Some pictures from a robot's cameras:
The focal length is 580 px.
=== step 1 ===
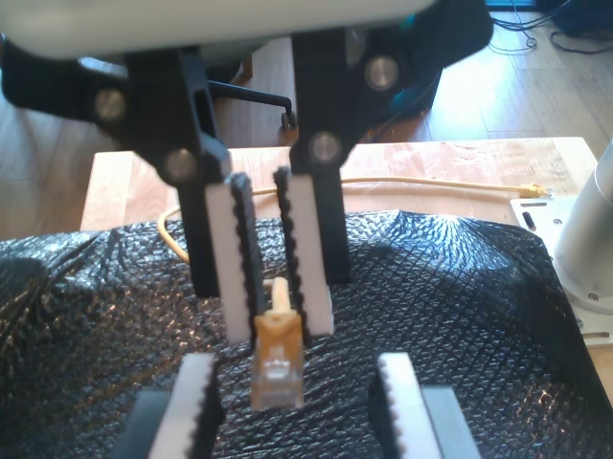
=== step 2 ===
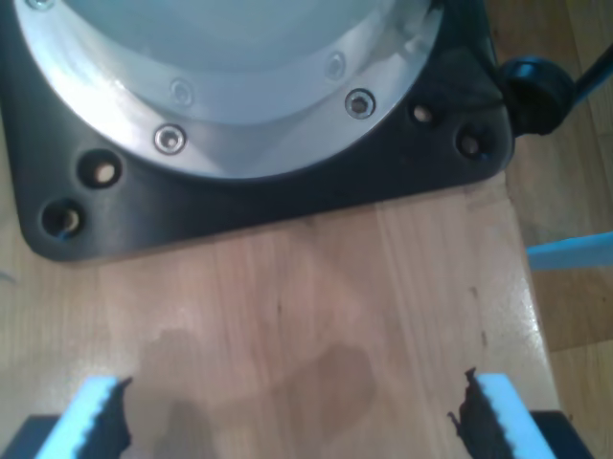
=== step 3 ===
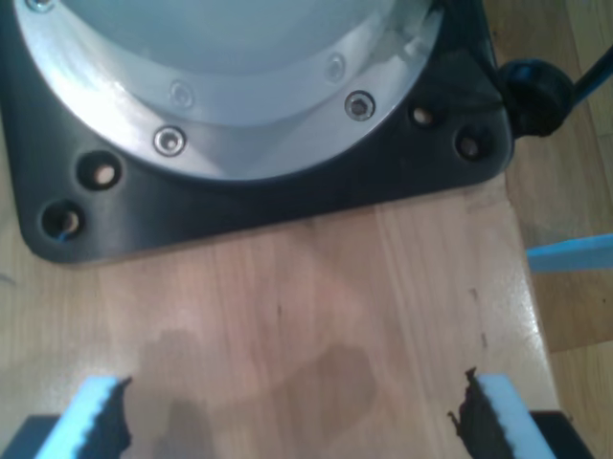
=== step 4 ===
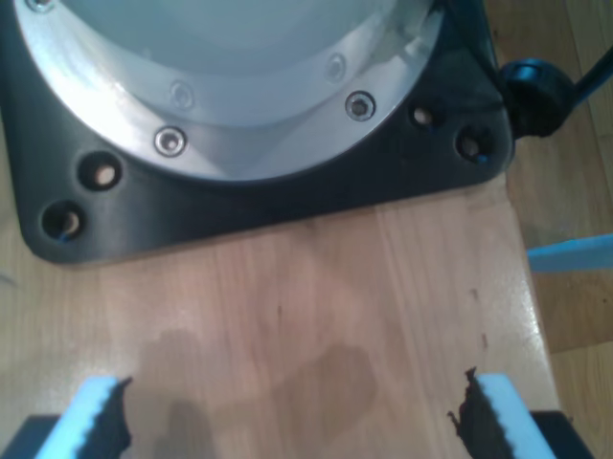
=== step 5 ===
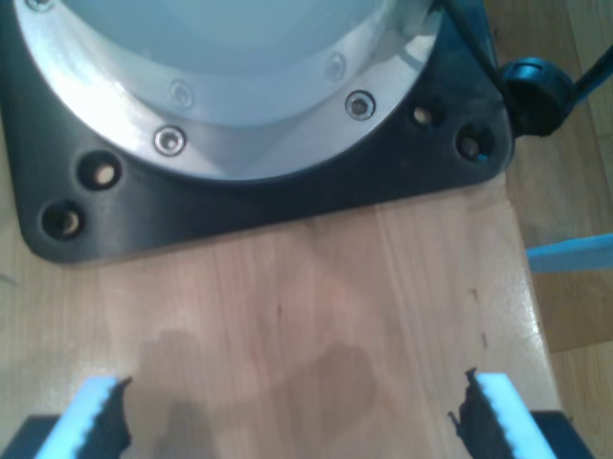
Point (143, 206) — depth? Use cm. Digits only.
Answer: 16.9
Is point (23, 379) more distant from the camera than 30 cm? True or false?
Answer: False
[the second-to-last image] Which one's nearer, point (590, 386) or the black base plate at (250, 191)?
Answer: black base plate at (250, 191)
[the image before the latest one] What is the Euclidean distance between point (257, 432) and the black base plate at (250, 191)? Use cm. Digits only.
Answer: 7.0
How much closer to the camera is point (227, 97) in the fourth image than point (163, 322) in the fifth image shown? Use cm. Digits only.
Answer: 6.0
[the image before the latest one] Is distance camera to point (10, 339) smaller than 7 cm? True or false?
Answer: False
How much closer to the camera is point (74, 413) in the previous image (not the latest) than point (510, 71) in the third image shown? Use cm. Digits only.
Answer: 6.8
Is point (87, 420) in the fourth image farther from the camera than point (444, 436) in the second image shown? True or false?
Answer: False
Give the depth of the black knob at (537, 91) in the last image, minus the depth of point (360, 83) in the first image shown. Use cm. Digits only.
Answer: 5.7
